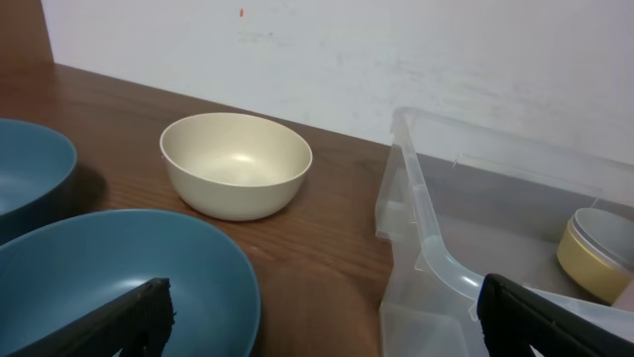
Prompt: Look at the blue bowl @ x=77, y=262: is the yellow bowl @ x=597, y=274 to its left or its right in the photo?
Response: right

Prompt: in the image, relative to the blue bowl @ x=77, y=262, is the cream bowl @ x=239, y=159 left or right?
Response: right

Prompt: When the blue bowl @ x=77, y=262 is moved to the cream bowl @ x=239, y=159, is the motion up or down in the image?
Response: up

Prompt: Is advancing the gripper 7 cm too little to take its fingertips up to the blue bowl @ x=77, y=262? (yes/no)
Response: yes

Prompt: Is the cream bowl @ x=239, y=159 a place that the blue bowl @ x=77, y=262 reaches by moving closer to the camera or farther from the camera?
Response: farther

